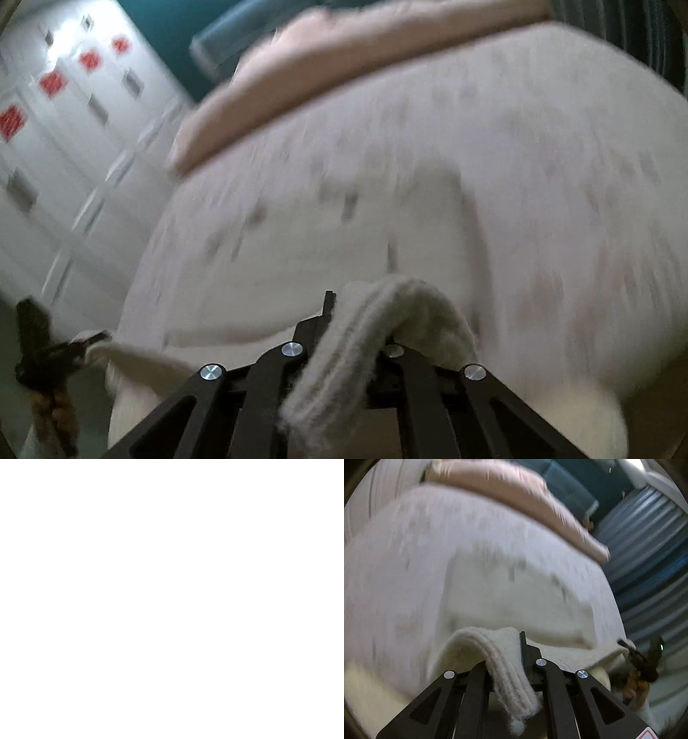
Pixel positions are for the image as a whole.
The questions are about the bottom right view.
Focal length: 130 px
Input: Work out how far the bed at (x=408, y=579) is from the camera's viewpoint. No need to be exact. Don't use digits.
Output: Twenty-one centimetres.
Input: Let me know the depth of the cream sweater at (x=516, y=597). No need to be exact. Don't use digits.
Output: Thirty-six centimetres.
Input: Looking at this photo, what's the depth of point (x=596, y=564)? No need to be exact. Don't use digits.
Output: One hundred seventeen centimetres.
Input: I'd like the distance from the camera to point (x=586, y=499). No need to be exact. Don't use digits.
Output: One hundred twenty-eight centimetres.
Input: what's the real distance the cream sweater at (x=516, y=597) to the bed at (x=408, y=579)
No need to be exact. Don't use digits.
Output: Twenty-seven centimetres.
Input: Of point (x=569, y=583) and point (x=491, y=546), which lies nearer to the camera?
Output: Point (x=491, y=546).
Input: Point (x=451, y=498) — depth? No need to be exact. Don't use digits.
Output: Forty-one centimetres.
